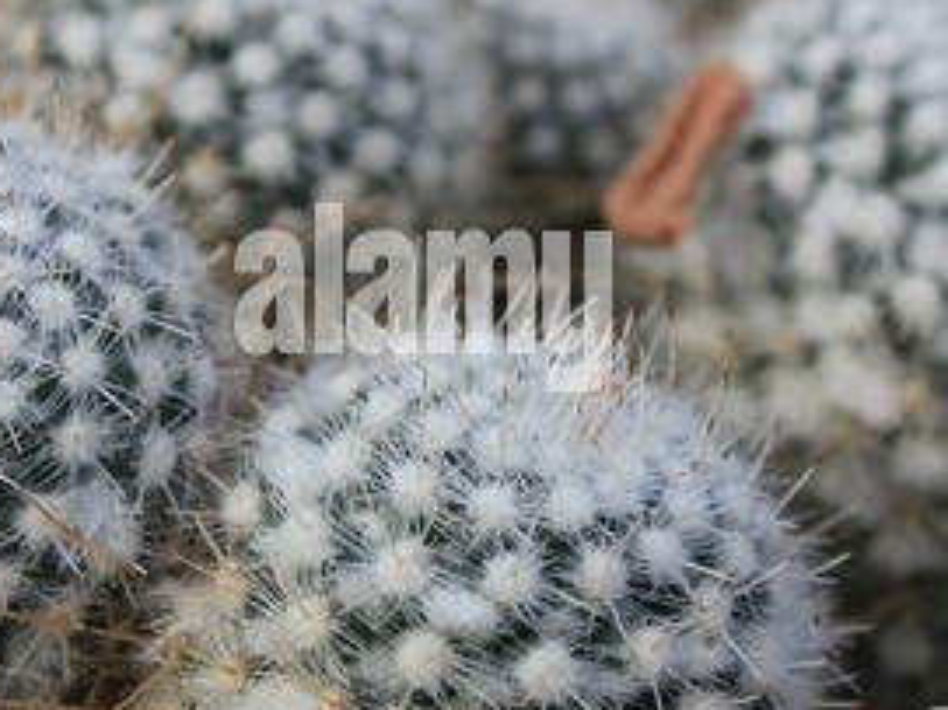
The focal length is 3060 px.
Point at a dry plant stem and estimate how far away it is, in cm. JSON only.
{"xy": [676, 159], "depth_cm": 36.1}
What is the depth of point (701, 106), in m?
0.37
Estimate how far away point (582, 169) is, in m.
0.41
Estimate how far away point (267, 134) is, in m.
0.34
